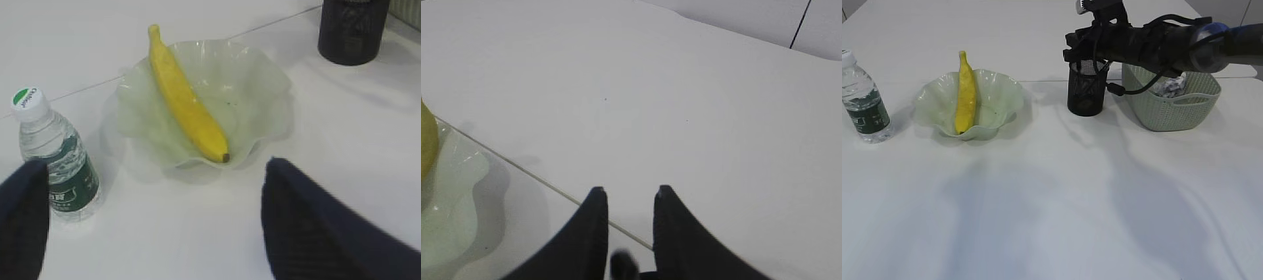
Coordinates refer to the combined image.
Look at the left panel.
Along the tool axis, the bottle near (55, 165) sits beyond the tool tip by 26.3 cm.
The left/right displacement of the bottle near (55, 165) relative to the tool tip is 9.2 cm left.
